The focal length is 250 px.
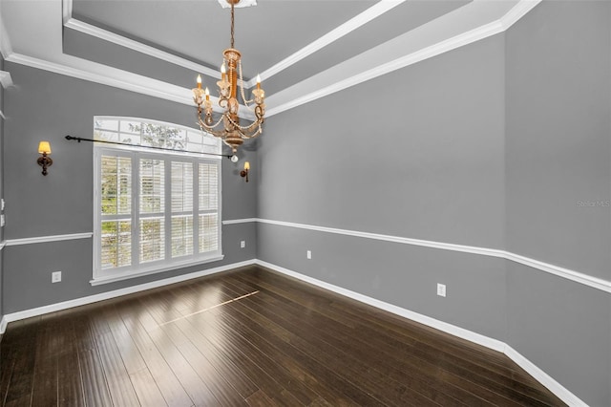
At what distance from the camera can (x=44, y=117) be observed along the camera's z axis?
303 centimetres

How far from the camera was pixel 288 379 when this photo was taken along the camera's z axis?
6.56ft

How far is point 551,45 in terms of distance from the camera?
1.93 meters

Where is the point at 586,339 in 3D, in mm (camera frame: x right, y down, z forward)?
(1882, 911, 1679)

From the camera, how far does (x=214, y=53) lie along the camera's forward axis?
3.52m

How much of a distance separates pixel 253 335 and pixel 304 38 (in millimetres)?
3474

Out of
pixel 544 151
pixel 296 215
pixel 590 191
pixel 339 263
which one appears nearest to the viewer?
pixel 590 191

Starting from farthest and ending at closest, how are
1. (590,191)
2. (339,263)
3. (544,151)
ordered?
(339,263)
(544,151)
(590,191)

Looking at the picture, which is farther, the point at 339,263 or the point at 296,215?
the point at 296,215

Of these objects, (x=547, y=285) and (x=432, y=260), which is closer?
(x=547, y=285)

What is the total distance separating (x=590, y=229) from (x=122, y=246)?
4942 millimetres

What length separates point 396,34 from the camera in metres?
2.59

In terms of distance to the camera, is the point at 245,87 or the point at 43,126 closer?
the point at 43,126

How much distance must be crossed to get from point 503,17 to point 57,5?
3.87 m

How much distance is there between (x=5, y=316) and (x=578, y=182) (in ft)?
18.1

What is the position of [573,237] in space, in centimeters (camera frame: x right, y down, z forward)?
(191, 24, 179)

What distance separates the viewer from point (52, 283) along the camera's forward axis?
309 centimetres

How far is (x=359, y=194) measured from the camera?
3480 mm

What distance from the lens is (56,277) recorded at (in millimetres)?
3119

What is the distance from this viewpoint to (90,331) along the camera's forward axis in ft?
8.82

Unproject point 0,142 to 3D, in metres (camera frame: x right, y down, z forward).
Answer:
(-3.30, -0.66, 2.72)

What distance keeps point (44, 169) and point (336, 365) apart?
3899 millimetres

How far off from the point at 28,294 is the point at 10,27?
283 centimetres
